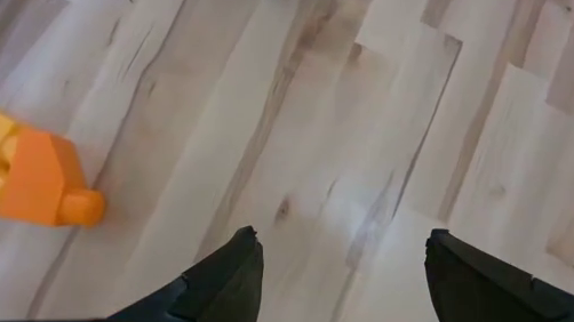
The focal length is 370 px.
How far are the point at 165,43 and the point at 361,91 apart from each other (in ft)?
0.54

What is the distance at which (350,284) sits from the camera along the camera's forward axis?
28.5 centimetres

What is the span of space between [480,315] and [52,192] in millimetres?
277

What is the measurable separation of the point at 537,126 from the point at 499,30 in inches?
3.62

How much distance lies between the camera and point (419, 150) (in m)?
0.30

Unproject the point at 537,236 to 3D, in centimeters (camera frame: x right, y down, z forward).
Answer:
(21.1, 6.4, 29.3)

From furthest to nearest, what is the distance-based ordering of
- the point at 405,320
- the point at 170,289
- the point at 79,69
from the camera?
the point at 79,69
the point at 405,320
the point at 170,289

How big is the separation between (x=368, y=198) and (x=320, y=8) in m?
0.17

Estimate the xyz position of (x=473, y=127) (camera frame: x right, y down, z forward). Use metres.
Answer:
(0.160, -0.029, 0.307)

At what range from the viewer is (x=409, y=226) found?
293mm

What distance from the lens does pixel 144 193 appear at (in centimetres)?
29.4

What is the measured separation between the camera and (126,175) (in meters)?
0.30

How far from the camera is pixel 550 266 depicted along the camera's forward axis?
0.29 meters

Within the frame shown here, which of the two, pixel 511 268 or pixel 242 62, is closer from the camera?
pixel 511 268

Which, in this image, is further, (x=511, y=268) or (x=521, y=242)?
(x=521, y=242)

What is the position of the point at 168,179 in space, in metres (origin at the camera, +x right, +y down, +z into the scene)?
(-0.092, 0.015, 0.296)

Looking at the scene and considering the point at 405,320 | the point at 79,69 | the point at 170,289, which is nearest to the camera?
the point at 170,289

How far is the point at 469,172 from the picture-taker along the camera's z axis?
0.987 feet

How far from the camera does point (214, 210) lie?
293mm

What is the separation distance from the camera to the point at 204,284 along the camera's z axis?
0.07m

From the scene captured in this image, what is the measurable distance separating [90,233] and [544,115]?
387 millimetres

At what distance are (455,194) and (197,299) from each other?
281 mm
